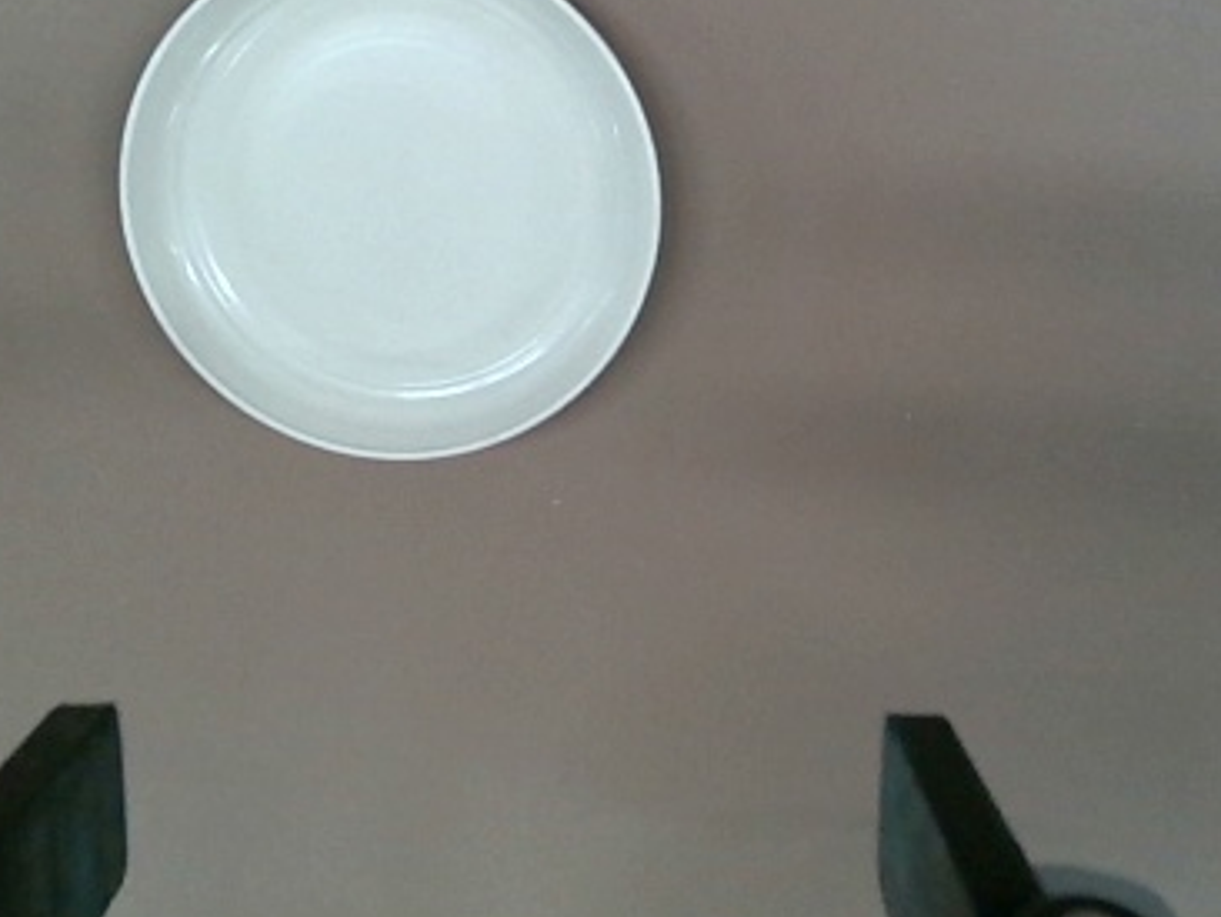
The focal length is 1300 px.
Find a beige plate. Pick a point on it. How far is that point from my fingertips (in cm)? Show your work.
Where the fingertips would meet: at (513, 741), depth: about 16.4 cm
Beige plate: at (391, 191), depth: about 48.8 cm
Forward = object depth - fingertip depth = 48.8 - 16.4 = 32.4 cm
Right of the fingertips: about -6.7 cm
Down from the fingertips: about -9.0 cm
Total distance = sqrt(forward^2 + right^2 + down^2) = sqrt(32.4^2 + (-6.7)^2 + (-9.0)^2) = 34.3 cm
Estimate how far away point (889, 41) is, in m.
0.47
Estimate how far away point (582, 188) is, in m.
0.48
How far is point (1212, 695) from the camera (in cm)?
54.3
